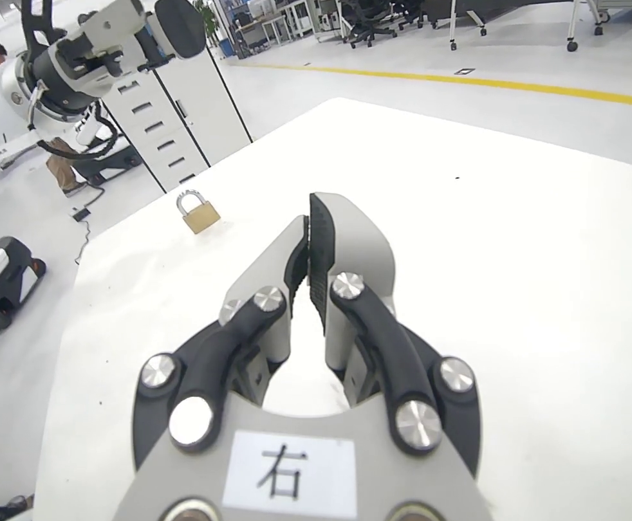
Depth check: is the point at x=347, y=245 in front of the point at x=83, y=488 from the camera's point of view? Reply YES or NO.

YES

Which one is more distant from the lens: the point at x=620, y=62 or the point at x=592, y=375?

point at x=620, y=62

Which is at a greater distance from the camera, the point at x=468, y=94 or the point at x=342, y=294?

point at x=468, y=94

How far from the camera would you say the point at x=622, y=254 is? (in cm)

22.2

